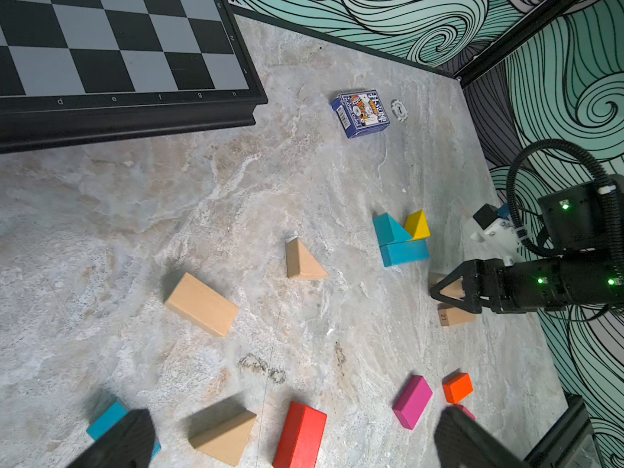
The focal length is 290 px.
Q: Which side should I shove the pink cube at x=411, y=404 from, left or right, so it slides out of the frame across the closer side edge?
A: left
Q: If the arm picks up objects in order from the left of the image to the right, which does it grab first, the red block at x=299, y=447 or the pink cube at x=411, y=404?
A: the red block
